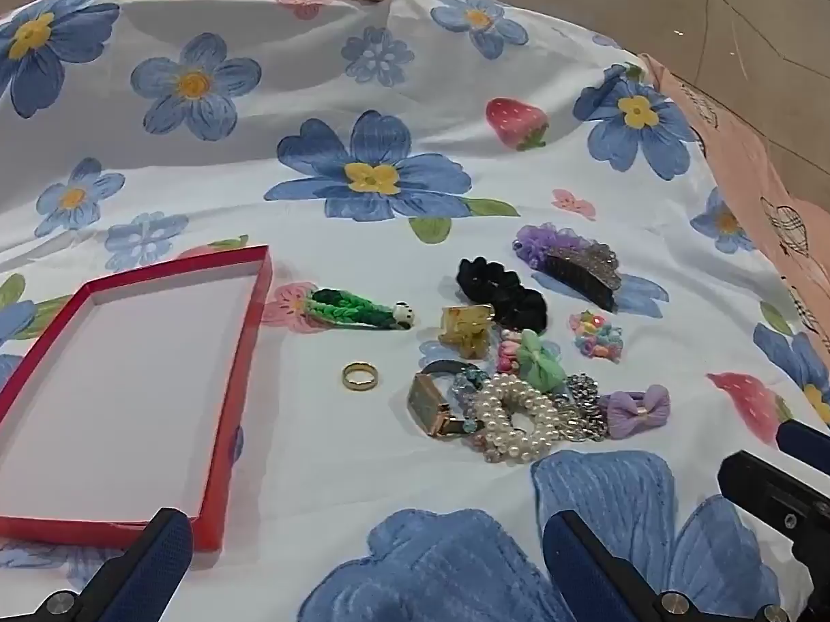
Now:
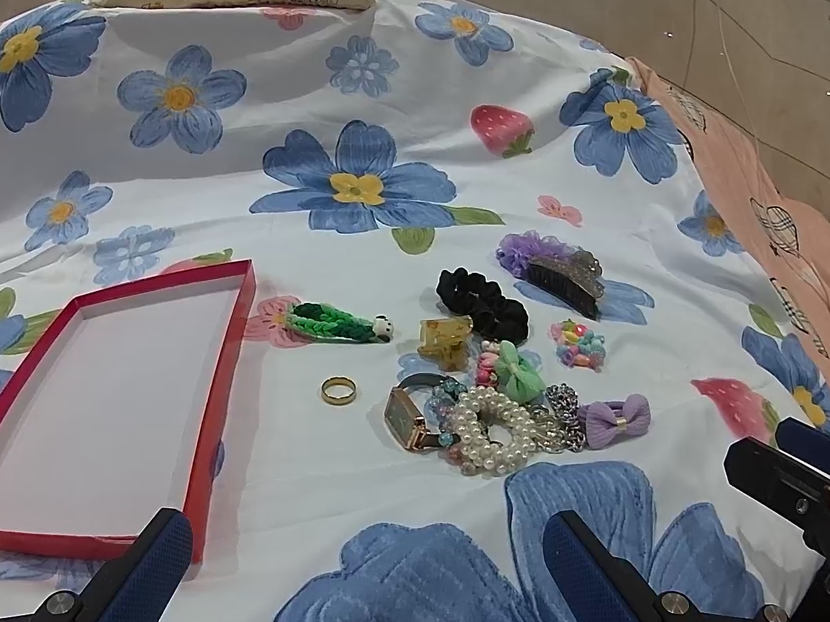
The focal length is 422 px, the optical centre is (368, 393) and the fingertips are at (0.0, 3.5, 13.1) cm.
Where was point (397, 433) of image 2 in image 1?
[420, 419]
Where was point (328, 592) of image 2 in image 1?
[357, 579]
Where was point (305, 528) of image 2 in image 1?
[328, 514]
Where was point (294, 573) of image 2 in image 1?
[319, 561]
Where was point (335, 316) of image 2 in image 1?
[354, 302]
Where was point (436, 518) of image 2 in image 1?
[465, 504]
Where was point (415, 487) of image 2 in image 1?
[440, 474]
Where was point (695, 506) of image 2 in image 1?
[714, 498]
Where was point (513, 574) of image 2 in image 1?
[541, 562]
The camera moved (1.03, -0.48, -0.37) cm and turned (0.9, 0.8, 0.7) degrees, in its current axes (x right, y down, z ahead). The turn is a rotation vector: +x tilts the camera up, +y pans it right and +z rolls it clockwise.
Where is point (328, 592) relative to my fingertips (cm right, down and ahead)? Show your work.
In image 1: (357, 579)
Lens distortion: too large to triangulate
Depth by eye ~ 15.0 cm
Right of the camera ~ -1.5 cm
Down from the camera ~ 7.7 cm
From the fingertips = (right, down, depth) - fingertips = (-1.5, 7.7, 15.0) - (0.0, 3.5, 13.1) = (-1.5, 4.2, 1.9) cm
If I closed now, would that point be between the fingertips? no
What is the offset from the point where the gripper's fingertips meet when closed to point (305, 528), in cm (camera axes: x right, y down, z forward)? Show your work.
In image 1: (328, 514)
Lens distortion: too large to triangulate
Depth by eye ~ 19.9 cm
Right of the camera ~ -3.1 cm
Down from the camera ~ 6.7 cm
From the fingertips = (right, down, depth) - fingertips = (-3.1, 6.7, 19.9) - (0.0, 3.5, 13.1) = (-3.1, 3.2, 6.8) cm
If I closed now, would that point be between the fingertips? no
